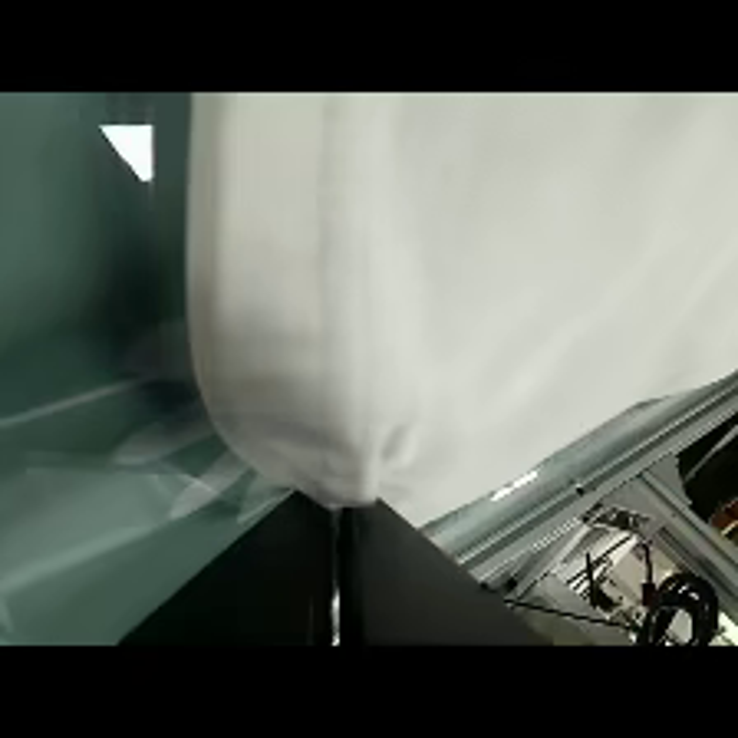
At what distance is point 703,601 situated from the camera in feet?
1.317

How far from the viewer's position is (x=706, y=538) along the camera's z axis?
406 millimetres

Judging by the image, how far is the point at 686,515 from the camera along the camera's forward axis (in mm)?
411

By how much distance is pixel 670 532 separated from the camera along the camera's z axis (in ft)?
1.353

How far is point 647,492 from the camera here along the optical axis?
0.415 meters

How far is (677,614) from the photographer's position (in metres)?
0.407
